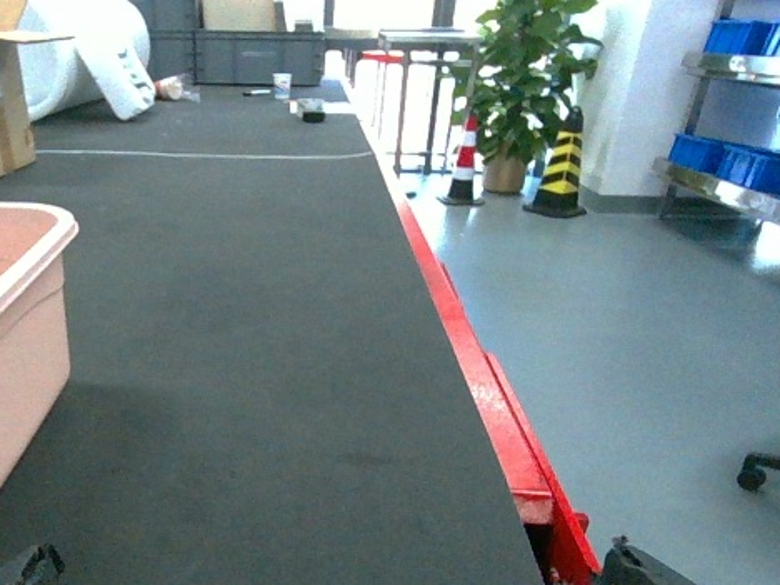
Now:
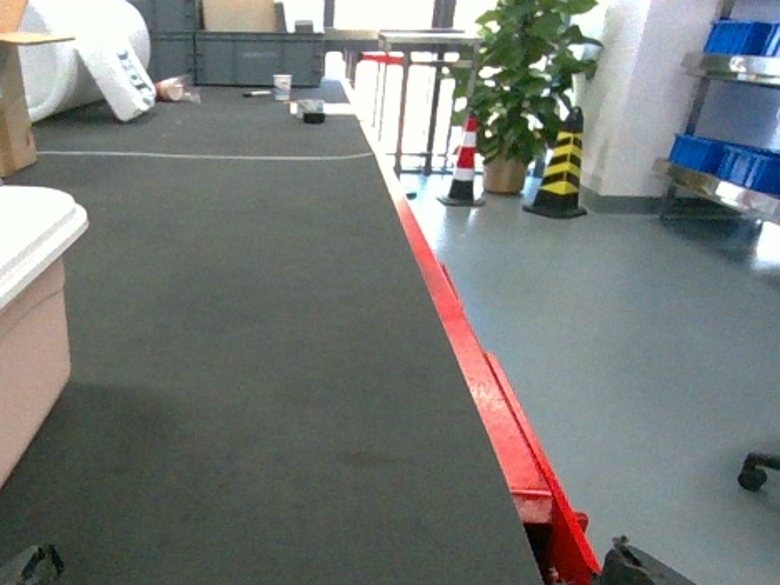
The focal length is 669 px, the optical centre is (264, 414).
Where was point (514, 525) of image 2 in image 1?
[514, 526]
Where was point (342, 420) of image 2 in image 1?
[342, 420]
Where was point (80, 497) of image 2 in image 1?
[80, 497]
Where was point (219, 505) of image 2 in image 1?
[219, 506]
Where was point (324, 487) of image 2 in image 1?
[324, 487]
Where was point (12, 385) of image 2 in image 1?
[11, 385]
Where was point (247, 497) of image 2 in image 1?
[247, 497]
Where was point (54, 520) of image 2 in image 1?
[53, 521]
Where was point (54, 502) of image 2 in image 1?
[53, 502]
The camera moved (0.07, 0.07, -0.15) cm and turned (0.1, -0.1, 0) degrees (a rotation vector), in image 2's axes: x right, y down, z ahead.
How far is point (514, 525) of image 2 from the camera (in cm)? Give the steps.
In image 1: (514, 526)
Lens distortion: small
With the camera's turn undone = (514, 526) rotated by (-0.1, 0.1, 0) degrees = (515, 527)
Parallax in y = 527 - 525 = 2 px, too small to triangulate
Depth by eye ≈ 42.9 cm
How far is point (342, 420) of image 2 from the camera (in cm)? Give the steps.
In image 1: (342, 420)
Lens distortion: small
With the camera's turn undone = (342, 420) rotated by (-0.1, 0.1, 0) degrees = (343, 421)
Parallax in x = 343 - 342 = 1 px, too small to triangulate
Depth by eye ≈ 53.8 cm
